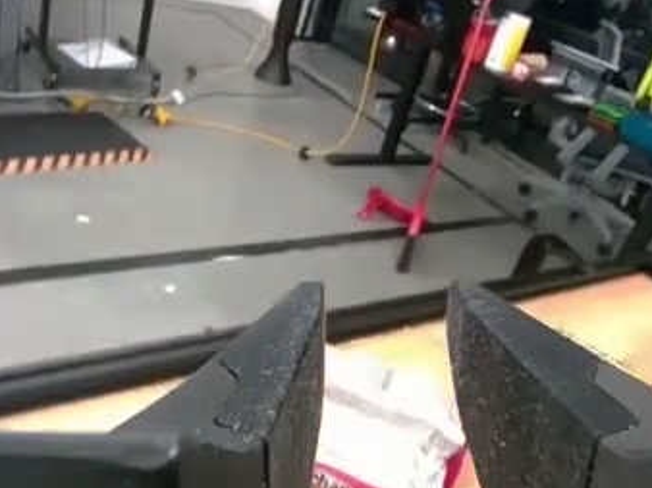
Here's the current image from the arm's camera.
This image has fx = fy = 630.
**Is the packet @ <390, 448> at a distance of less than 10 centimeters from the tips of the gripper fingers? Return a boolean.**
false

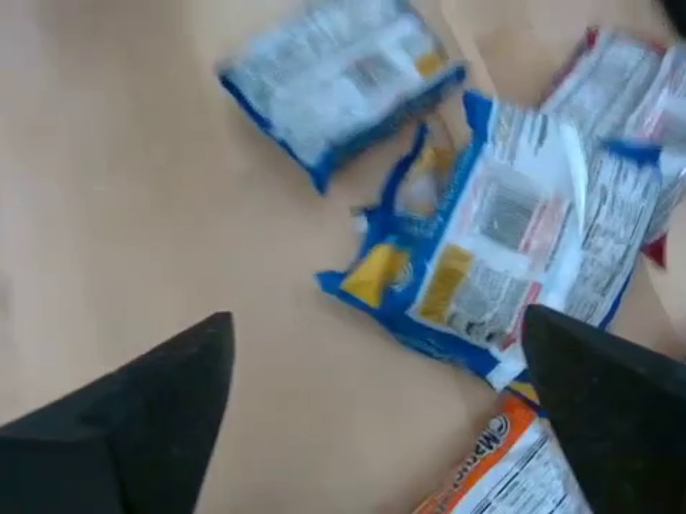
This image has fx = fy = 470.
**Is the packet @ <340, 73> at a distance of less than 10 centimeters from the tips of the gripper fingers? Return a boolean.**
false

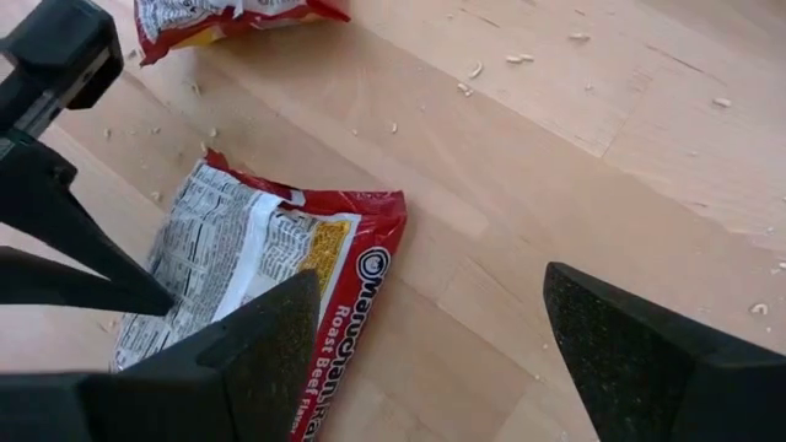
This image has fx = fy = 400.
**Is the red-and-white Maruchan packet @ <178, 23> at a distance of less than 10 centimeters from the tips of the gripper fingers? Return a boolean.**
false

